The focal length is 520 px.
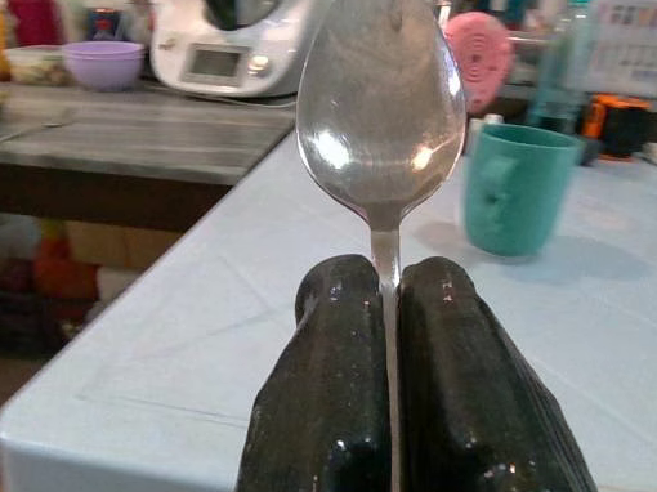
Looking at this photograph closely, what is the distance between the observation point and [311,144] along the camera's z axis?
0.415ft

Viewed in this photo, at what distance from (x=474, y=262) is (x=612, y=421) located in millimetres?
170

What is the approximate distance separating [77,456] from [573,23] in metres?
0.81

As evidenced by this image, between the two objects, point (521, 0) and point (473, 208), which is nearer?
point (473, 208)

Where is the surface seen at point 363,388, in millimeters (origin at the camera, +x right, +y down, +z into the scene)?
(4, 17, 61)

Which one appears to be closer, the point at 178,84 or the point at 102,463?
the point at 102,463

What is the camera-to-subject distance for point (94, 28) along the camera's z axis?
1147mm

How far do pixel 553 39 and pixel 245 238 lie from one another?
62.7cm

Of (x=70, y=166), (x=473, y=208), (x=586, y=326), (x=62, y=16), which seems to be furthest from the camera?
(x=62, y=16)

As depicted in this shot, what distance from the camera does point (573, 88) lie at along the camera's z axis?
78.2cm

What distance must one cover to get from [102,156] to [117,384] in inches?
16.93

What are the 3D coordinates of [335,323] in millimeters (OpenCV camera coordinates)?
(1, 11, 73)

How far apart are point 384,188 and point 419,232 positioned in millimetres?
335

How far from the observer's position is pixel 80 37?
119.9 centimetres

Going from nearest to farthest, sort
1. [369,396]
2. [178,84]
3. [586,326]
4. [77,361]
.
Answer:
[369,396], [77,361], [586,326], [178,84]

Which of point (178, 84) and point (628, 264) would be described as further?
point (178, 84)

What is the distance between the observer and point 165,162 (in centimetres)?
59.7

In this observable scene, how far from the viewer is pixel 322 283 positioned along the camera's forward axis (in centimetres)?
8.8

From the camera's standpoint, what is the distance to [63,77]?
1.00 meters

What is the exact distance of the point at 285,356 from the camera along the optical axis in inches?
2.83

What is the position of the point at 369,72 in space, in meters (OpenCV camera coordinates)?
(0.010, -0.042, 0.125)

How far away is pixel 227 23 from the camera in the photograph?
956 mm

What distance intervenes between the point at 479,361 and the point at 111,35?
1.29 m
